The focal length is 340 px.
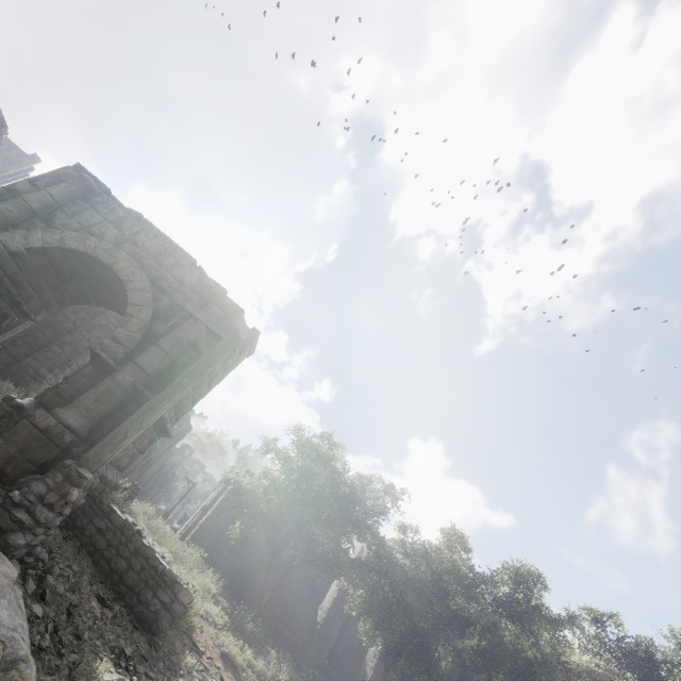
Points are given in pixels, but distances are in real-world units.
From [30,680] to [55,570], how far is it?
12.1 feet

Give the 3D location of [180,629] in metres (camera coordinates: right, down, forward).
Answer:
(-3.46, 6.24, 7.36)

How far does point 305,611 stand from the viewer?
22.0 metres

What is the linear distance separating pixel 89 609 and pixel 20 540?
6.32 ft

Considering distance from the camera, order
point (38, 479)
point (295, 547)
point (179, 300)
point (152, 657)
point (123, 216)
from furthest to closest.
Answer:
1. point (295, 547)
2. point (123, 216)
3. point (179, 300)
4. point (152, 657)
5. point (38, 479)

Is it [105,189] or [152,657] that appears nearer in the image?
[152,657]

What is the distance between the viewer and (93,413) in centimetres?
743

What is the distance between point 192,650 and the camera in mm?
7094

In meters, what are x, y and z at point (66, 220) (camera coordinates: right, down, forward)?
(-7.69, -3.36, 9.56)

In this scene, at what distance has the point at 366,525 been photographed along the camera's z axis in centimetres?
1683

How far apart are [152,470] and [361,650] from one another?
4935 centimetres

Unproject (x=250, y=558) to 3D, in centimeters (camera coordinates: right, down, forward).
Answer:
(-572, 1384, 2166)

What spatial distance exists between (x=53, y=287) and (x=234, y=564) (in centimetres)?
1908

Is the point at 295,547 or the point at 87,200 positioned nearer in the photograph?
the point at 87,200

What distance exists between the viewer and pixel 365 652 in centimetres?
2698

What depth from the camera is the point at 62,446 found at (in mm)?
6785

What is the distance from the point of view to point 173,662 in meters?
6.34

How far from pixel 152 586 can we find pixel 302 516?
852 cm

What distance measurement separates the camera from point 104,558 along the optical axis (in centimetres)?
671

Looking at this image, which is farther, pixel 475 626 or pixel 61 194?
pixel 475 626

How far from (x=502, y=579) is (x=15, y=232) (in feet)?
67.1

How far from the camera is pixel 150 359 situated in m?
8.32

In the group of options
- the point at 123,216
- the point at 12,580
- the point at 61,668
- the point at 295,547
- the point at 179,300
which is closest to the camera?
the point at 12,580
